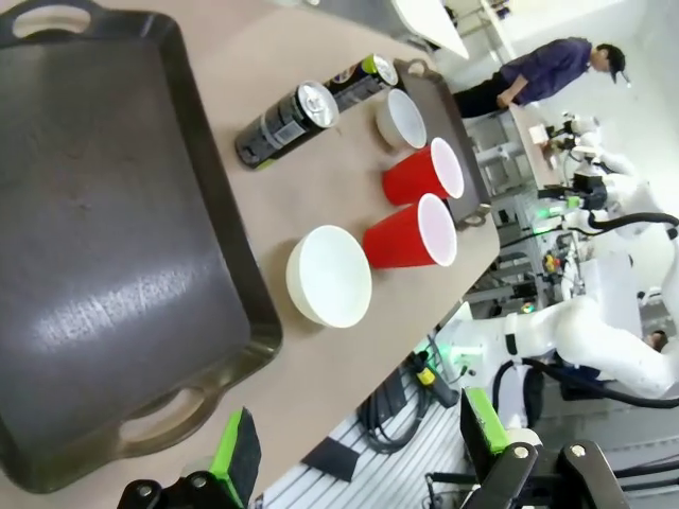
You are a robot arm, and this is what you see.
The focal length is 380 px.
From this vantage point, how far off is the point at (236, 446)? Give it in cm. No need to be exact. 10 cm
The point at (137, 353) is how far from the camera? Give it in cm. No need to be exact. 30 cm
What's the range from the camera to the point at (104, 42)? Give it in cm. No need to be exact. 29 cm
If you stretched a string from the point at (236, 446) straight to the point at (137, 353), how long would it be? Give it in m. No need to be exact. 0.24 m
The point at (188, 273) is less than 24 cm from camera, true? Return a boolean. false
